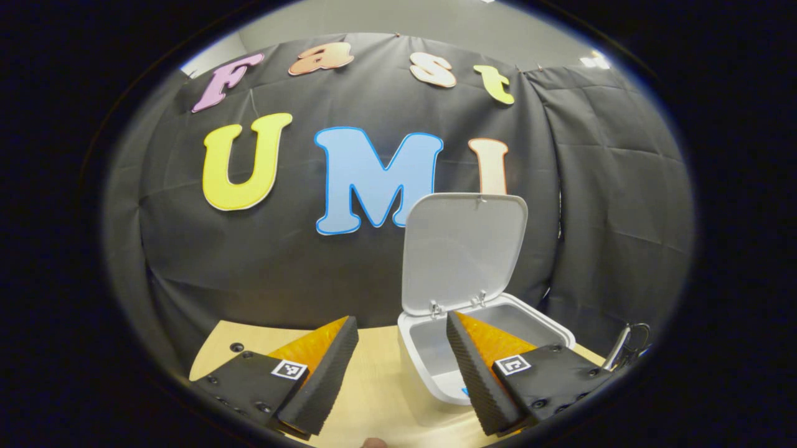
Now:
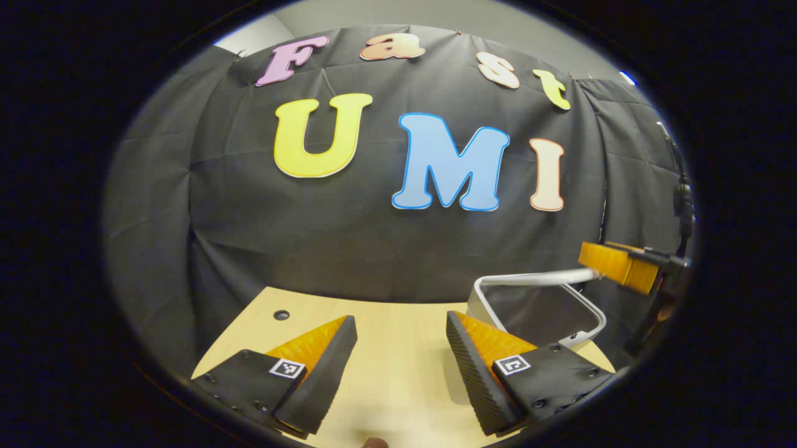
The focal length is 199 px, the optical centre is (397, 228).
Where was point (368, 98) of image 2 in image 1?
[288, 117]
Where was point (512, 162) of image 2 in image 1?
[450, 168]
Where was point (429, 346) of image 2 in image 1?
[384, 370]
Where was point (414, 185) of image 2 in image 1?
[337, 207]
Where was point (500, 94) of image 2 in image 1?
[434, 95]
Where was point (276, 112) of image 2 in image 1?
[205, 141]
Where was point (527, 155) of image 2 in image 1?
[467, 158]
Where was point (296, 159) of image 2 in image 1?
[222, 191]
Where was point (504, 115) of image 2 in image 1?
[438, 117]
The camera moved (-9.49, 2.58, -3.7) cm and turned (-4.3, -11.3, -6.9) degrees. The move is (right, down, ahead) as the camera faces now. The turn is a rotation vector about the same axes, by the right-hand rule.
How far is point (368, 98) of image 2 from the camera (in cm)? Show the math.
In image 1: (288, 117)
Lens distortion: too large to triangulate
Depth: about 50.4 cm
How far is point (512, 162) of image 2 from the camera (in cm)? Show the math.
In image 1: (450, 168)
Lens distortion: too large to triangulate
Depth: about 58.1 cm
